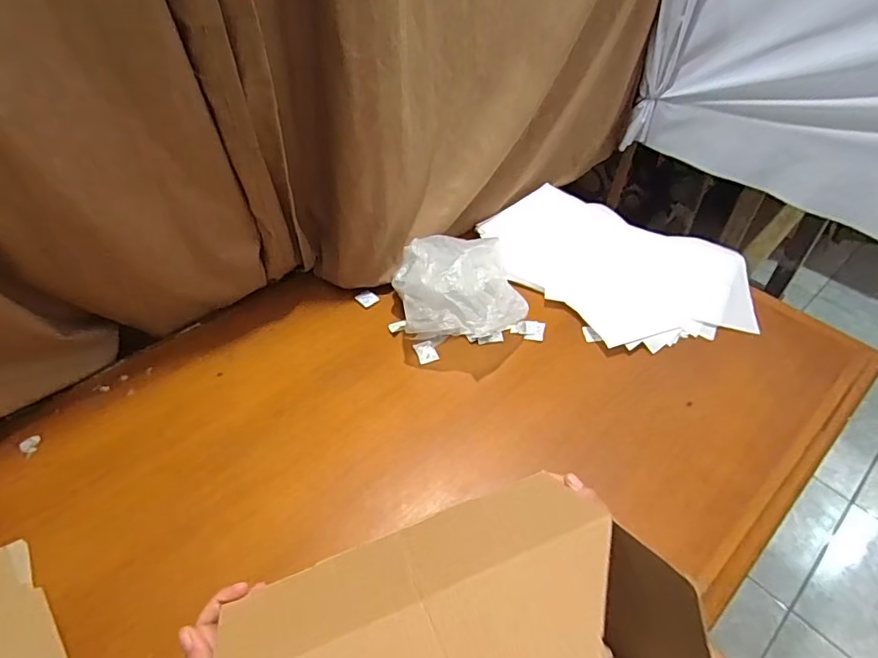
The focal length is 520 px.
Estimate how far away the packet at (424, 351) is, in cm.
80.2
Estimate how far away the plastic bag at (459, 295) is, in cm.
81.6
